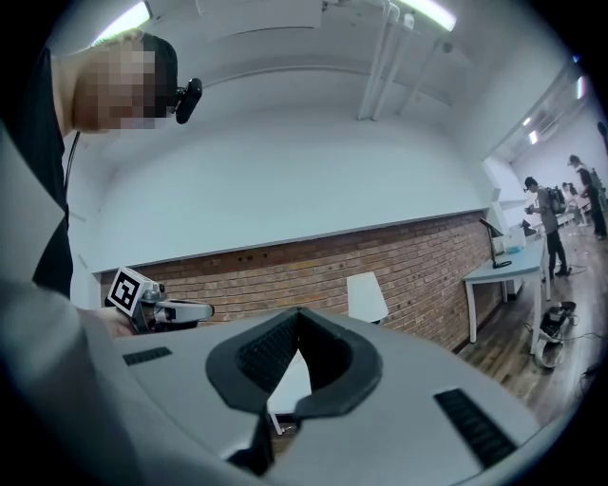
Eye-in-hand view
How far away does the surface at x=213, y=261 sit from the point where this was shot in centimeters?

Its depth is about 100 cm.

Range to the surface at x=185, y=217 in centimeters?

Roughly 96 cm.

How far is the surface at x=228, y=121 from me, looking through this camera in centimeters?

129 cm.

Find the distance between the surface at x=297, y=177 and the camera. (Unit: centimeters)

Depth: 108 cm.

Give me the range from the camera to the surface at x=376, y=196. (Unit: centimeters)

Looks like 105 cm.

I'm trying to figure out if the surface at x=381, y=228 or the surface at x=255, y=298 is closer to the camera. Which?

The surface at x=255, y=298, I think.

